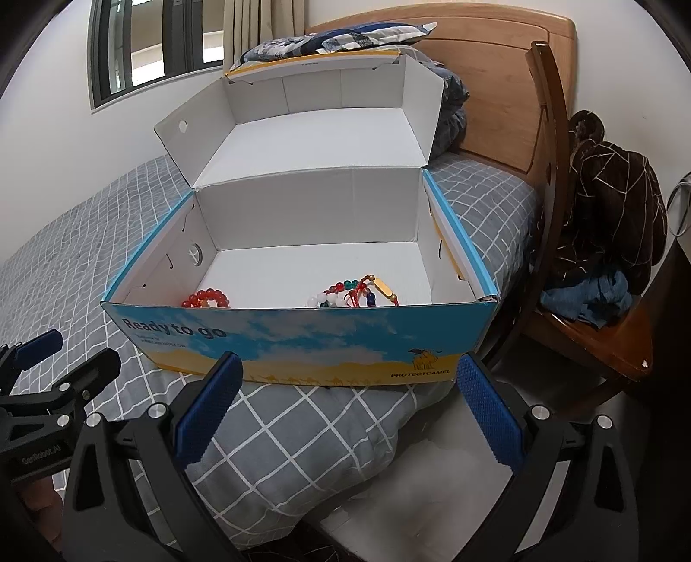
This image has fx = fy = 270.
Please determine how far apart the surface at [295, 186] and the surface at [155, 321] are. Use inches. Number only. 9.4
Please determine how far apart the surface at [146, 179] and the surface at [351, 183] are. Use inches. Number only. 38.1
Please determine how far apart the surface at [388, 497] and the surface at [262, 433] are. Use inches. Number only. 26.5
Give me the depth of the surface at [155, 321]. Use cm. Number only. 17.5
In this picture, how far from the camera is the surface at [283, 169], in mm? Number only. 319
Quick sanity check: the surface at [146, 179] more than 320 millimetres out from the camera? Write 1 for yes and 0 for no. 1
